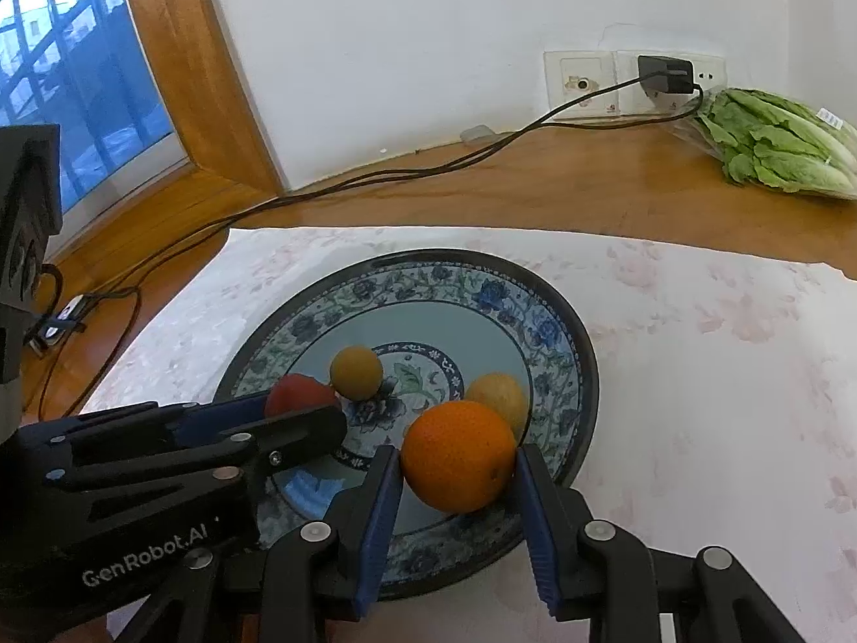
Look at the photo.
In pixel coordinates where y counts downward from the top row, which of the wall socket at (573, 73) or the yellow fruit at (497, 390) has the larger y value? the yellow fruit
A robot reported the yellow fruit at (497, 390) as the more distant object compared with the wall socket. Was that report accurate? no
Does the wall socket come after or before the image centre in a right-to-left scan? before
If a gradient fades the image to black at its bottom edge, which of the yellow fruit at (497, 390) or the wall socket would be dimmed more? the yellow fruit
